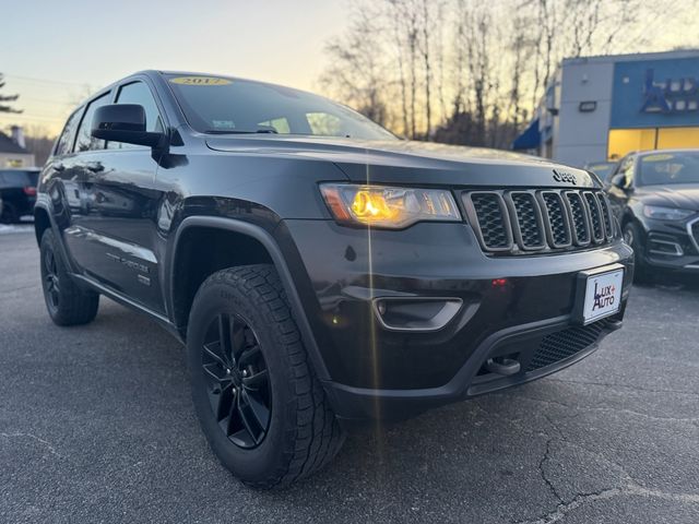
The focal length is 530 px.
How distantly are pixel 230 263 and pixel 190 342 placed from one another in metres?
0.37

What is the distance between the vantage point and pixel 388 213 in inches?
64.5

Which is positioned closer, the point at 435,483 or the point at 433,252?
the point at 433,252

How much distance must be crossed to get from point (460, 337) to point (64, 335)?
3.47 metres

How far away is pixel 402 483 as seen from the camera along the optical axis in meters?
2.04

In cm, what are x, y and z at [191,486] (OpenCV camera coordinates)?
(-61, 86, 203)

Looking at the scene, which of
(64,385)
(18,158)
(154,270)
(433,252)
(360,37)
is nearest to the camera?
(433,252)

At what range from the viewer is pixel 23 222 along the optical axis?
607 inches

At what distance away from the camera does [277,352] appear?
174 centimetres

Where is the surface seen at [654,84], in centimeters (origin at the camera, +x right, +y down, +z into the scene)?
(1019, -592, 1764)

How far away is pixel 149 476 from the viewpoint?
2.10m

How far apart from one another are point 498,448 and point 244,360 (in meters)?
1.18

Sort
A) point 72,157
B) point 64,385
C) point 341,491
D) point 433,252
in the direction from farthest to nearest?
point 72,157 > point 64,385 > point 341,491 > point 433,252

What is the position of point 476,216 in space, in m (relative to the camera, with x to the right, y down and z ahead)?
(0.41, -0.15, 1.72)

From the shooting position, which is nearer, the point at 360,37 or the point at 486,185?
the point at 486,185

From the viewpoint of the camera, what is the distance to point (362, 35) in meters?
30.2

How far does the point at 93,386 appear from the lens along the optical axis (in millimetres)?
3012

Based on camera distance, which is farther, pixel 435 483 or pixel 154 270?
pixel 154 270

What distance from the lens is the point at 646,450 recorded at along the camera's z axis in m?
2.28

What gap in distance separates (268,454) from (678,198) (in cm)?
504

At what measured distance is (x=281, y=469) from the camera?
1.83 metres

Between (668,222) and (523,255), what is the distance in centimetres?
423

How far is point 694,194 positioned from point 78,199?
5.41 metres
